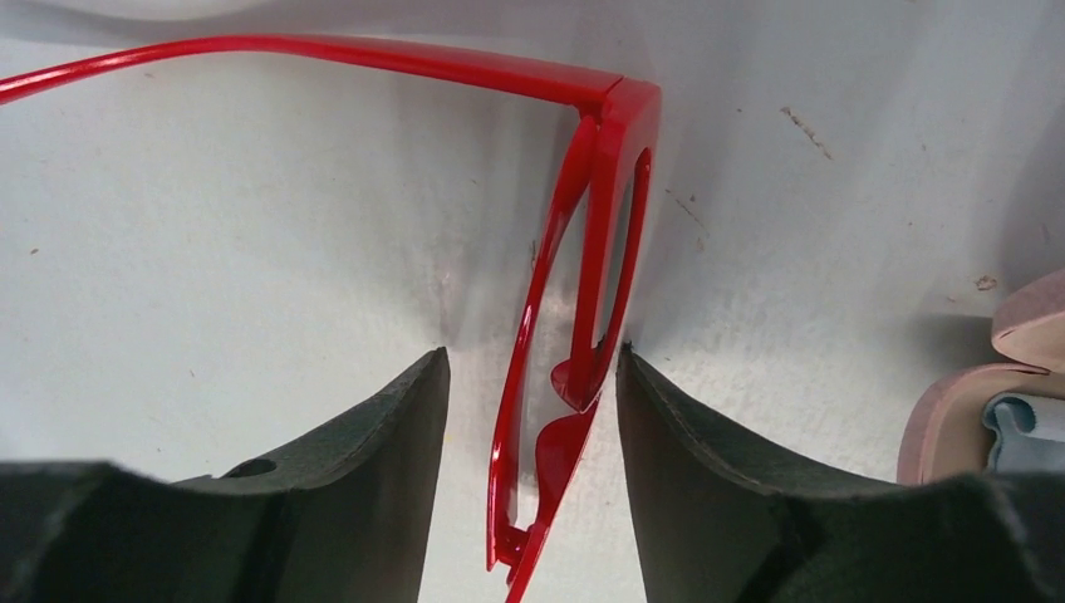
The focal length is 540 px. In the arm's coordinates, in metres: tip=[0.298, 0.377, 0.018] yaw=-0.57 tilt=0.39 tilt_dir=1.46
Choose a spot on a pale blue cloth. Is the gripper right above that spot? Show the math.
Pale blue cloth: at (1022, 417)
Where the gripper would land: (532, 360)
Gap right in the image ≈ 0.116 m
Gap up in the image ≈ 0.006 m (measured in the arm's xy plane; from this camera angle, the point appears below the landing spot)
Image right, in the arm's axes = (cos(yaw), sin(yaw)) = (cos(-0.57), sin(-0.57)) = (0.842, -0.540)
Image up, in the arm's axes = (-sin(yaw), cos(yaw)) = (0.540, 0.842)
Move = gap right · image right + gap up · image up = 0.116 · (0.842, -0.540) + 0.006 · (0.540, 0.842) = (0.101, -0.058) m
New position = tip + move = (0.298, 0.377) + (0.101, -0.058) = (0.399, 0.319) m
Length of the move = √(0.101² + (-0.058)²) = 0.116 m
Lined up (within 0.02 m)? 0.116 ≥ 0.02, so no
